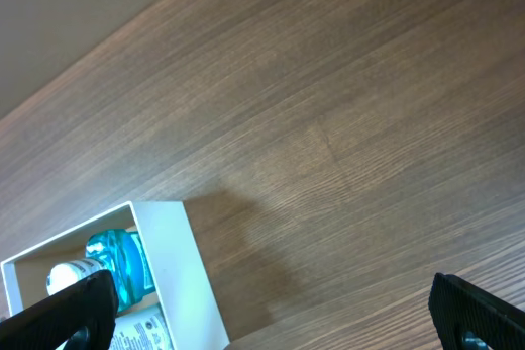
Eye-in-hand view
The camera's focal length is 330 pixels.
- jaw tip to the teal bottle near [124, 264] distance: 10.3 inches.
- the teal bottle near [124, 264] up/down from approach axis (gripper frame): 5.4 inches down.
